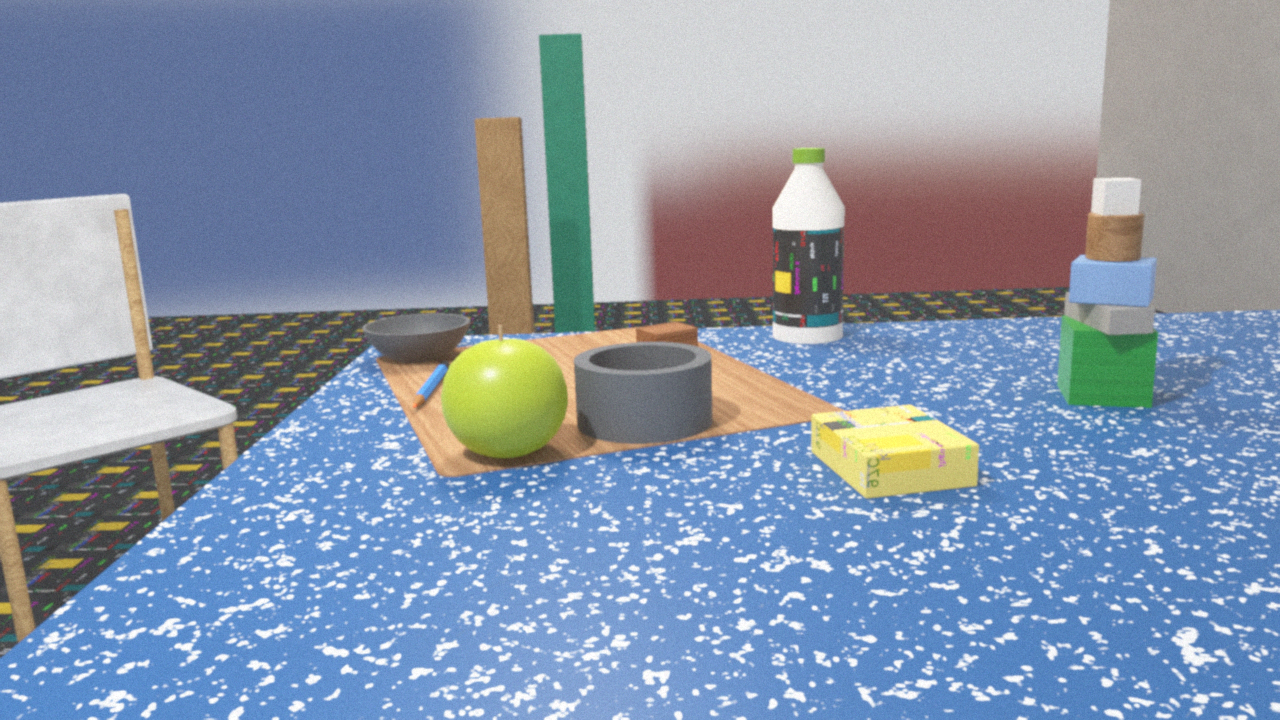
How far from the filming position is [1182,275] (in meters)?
4.485

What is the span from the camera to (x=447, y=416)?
63.0 centimetres

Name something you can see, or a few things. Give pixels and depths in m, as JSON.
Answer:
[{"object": "cylinder", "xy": [1114, 237], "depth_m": 0.701}]

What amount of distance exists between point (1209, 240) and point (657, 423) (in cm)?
437.7

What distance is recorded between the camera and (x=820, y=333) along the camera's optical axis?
0.942 meters

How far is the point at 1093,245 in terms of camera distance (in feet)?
2.337

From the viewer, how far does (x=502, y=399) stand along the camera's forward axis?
610mm

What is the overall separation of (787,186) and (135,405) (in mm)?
1513

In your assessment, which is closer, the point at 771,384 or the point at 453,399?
the point at 453,399

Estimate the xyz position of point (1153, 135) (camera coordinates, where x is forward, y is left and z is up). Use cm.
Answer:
(468.9, -241.6, 105.6)

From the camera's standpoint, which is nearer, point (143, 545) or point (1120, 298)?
point (143, 545)

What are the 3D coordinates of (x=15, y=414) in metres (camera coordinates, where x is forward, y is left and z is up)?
(1.895, 1.187, -0.104)

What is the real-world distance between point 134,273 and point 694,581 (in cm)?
195.8

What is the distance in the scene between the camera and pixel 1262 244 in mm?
3909

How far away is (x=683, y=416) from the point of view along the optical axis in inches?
26.44

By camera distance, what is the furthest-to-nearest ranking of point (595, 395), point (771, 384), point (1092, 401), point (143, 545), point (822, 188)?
1. point (822, 188)
2. point (771, 384)
3. point (1092, 401)
4. point (595, 395)
5. point (143, 545)

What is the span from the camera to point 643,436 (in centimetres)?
66.7

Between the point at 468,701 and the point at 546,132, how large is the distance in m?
3.420
